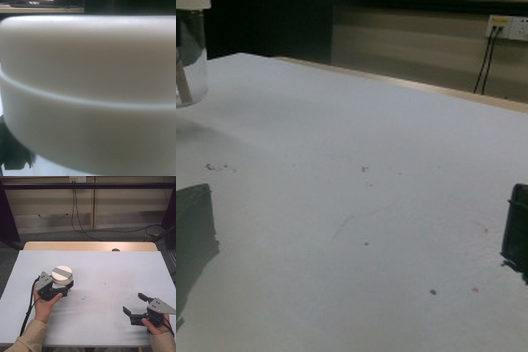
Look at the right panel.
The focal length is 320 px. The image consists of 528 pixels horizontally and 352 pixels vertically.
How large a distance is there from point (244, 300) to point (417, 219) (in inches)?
4.61

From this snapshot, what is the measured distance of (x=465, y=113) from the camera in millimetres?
374

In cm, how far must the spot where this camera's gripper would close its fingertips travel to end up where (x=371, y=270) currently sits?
7.8

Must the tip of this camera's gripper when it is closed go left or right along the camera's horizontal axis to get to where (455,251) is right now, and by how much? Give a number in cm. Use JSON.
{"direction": "right", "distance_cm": 5.9}

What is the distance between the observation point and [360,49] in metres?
1.66

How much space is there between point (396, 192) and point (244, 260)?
117 millimetres

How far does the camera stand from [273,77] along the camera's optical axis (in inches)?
19.55

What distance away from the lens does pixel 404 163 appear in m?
0.28

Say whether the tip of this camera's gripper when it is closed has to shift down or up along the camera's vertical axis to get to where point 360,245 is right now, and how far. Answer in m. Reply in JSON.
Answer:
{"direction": "down", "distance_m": 0.035}

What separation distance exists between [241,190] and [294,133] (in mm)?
103

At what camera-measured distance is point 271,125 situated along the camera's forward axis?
0.34 m

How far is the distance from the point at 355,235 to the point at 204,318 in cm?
9.4

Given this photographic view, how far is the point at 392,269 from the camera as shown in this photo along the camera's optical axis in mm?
177

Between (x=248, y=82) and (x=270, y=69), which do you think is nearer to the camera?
(x=248, y=82)

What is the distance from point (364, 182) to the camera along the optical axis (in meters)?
0.25

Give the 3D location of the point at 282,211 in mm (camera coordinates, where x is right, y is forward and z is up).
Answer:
(-48, 216, -25)

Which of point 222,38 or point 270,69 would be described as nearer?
point 270,69

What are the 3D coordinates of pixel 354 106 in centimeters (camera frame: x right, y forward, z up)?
(0.2, 39.2, 8.5)

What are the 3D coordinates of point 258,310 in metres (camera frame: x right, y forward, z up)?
(-0.045, 0.152, -0.065)

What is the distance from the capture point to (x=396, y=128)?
33.7 cm

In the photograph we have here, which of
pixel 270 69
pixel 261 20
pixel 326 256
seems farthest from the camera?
pixel 261 20

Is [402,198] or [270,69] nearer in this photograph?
[402,198]

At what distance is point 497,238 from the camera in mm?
200

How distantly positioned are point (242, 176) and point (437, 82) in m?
1.45

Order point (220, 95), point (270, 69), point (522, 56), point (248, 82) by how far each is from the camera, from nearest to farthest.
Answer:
1. point (220, 95)
2. point (248, 82)
3. point (270, 69)
4. point (522, 56)

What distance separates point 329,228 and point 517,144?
8.30 inches

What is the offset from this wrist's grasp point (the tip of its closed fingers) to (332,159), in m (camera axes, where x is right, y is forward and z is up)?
(-0.018, 0.166, 0.021)
